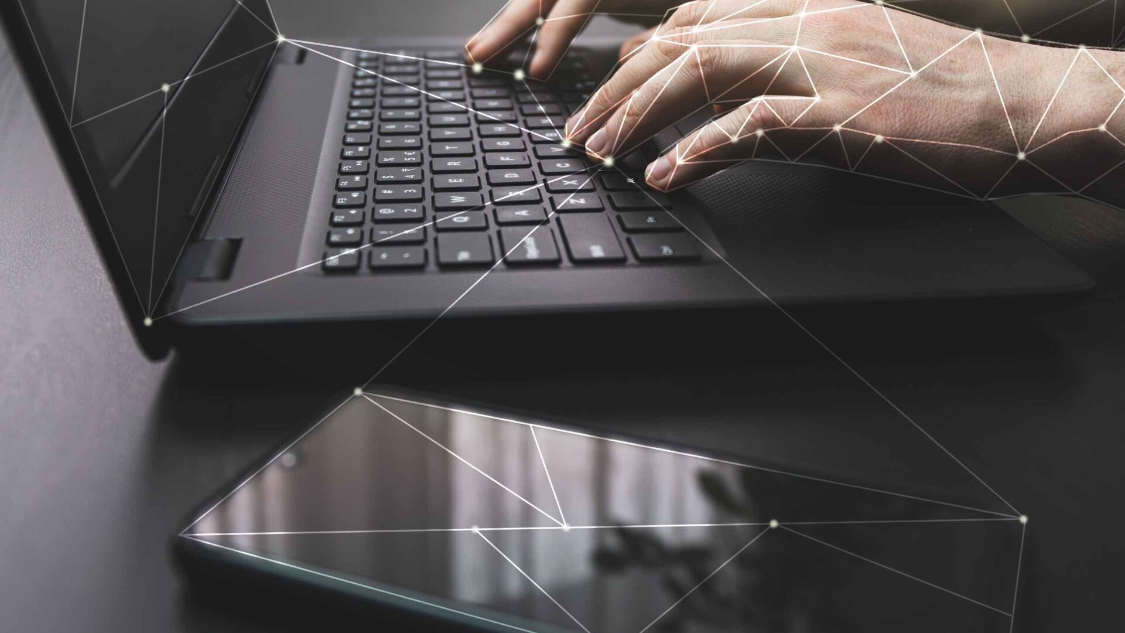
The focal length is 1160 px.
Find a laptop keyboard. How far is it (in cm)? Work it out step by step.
Position in the image: (481, 177)
Endpoints: (343, 147), (694, 240)
Apparent size = √((694 − 343)² + (240 − 147)²) = 363 px
Actual size ≈ 10.0 cm
Depth = focal length × actual size ÷ apparent size = 1160 × 10.0 ÷ 363 = 32.0 cm
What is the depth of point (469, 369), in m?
0.262
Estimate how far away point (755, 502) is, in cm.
22.1
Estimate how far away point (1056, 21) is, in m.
0.397
